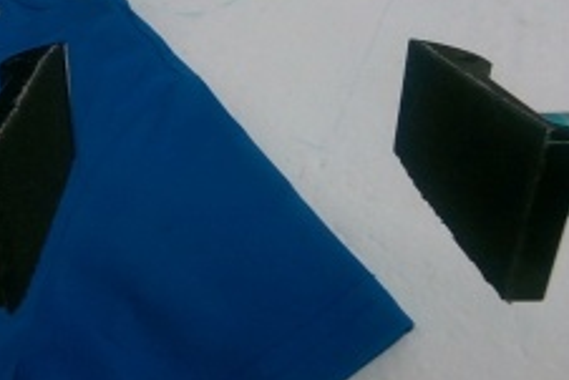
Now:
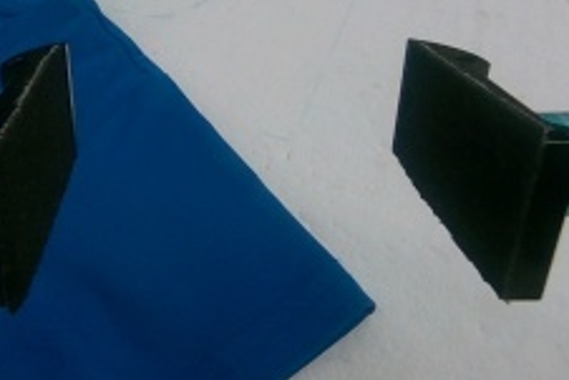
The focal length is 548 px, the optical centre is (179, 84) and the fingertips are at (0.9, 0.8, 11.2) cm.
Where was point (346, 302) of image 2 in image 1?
[384, 320]
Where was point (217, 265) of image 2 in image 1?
[250, 276]
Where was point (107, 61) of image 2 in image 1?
[136, 60]
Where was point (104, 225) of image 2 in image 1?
[133, 229]
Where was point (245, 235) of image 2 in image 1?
[279, 246]
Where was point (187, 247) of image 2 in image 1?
[219, 256]
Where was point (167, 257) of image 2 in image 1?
[198, 266]
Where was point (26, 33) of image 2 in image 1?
[55, 28]
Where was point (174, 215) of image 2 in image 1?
[206, 222]
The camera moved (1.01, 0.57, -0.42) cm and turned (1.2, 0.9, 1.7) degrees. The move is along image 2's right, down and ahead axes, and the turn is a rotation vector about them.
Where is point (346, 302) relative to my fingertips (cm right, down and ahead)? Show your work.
Match in image 1: (384, 320)
Lens distortion: small
Corrected for the turn = (384, 320) rotated by (-1.2, -0.9, -1.7) degrees = (383, 326)
Parallax in x = 383 - 346 = 37 px
Pixels from centre = 383 - 179 = 204 px
Depth = (focal length * move right - pixels from centre * move ahead) / parallax = (548 * 1.01 - 204 * (-0.42)) / 37 = (553.48 - (-85.68)) / 37 = 639.16 / 37 = 17.3 cm
Right of the camera = (x - centre x) * depth / focal length = (346 - 179) * 17.3 / 548 = 5.3 cm
Down from the camera = (y - centre y) * depth / focal length = (302 - 84) * 17.3 / 548 = 6.9 cm
From the fingertips = (right, down, depth) - fingertips = (5.3, 6.9, 17.3) - (0.9, 0.8, 11.2) = (4.4, 6.1, 6.1) cm
If I closed now, would that point be between the fingertips? no
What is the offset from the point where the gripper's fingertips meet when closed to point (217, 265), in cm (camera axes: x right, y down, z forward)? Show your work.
Match in image 1: (250, 276)
Lens distortion: small
Corrected for the turn = (250, 276) rotated by (-1.2, -0.9, -1.7) degrees = (248, 286)
Parallax in x = 248 - 217 = 31 px
Pixels from centre = 248 - 179 = 69 px
Depth = (focal length * move right - pixels from centre * move ahead) / parallax = (548 * 1.01 - 69 * (-0.42)) / 31 = (553.48 - (-28.98)) / 31 = 582.46 / 31 = 18.8 cm
Right of the camera = (x - centre x) * depth / focal length = (217 - 179) * 18.8 / 548 = 1.3 cm
Down from the camera = (y - centre y) * depth / focal length = (265 - 84) * 18.8 / 548 = 6.2 cm
From the fingertips = (right, down, depth) - fingertips = (1.3, 6.2, 18.8) - (0.9, 0.8, 11.2) = (0.4, 5.4, 7.6) cm
If I closed now, would that point be between the fingertips? no
